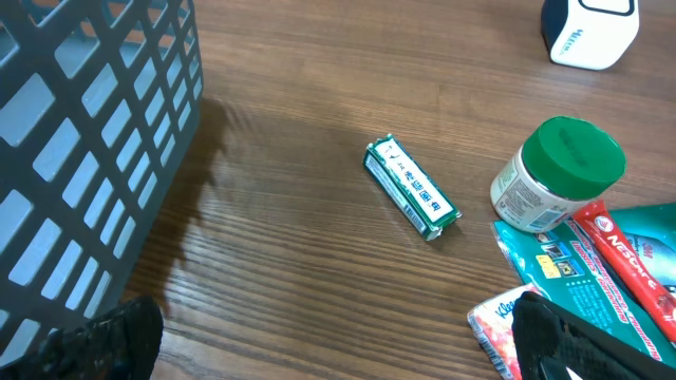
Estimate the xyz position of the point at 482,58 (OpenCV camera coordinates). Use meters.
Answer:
(0.187, -0.174, 0.448)

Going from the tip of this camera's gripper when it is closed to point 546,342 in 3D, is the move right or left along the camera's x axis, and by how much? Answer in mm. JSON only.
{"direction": "right", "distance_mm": 49}

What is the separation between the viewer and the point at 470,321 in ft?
0.82

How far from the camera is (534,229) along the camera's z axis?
29.5 cm

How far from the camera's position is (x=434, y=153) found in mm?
351

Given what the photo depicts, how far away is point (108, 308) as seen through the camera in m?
0.22

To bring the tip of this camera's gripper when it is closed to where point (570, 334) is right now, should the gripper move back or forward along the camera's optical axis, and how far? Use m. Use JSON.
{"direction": "back", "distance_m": 0.023}

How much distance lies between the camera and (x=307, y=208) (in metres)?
0.30

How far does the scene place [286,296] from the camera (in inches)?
10.22

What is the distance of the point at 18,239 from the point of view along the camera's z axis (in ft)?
0.42

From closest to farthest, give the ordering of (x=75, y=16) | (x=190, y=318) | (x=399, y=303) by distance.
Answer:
(x=75, y=16)
(x=190, y=318)
(x=399, y=303)

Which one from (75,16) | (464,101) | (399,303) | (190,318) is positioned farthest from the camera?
(464,101)

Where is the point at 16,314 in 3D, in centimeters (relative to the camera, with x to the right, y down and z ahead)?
(-12.8, 4.9, 13.5)

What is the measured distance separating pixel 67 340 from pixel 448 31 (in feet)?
1.71

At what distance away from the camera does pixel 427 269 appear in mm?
282

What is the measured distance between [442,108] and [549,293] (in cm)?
21.9

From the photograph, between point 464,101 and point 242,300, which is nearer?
point 242,300

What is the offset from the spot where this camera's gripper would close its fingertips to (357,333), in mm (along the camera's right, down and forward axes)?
(14, 71, 155)

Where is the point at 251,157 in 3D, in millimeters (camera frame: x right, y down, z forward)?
(-83, -31, 325)

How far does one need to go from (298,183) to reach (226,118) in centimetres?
10.7

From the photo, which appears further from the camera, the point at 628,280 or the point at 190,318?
the point at 628,280

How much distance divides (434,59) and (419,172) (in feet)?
0.70

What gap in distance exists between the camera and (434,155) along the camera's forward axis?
35.0 centimetres

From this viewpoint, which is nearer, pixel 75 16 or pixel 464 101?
pixel 75 16

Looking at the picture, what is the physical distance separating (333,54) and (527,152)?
0.849 feet

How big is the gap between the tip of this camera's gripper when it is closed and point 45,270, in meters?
0.14

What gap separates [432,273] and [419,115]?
0.594 feet
